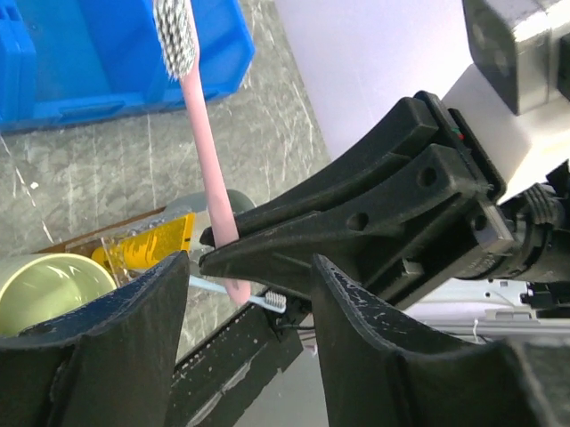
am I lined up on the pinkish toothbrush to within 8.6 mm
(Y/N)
N.
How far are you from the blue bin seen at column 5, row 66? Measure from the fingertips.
Distance from the claw tips to the blue bin seen at column 5, row 66 is estimated at 281 mm.
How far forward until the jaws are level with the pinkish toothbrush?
In the gripper's forward direction, the gap from the tips to the pinkish toothbrush measures 25 mm.
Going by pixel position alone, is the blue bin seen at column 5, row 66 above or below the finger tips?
The blue bin seen at column 5, row 66 appears above the finger tips in the picture.
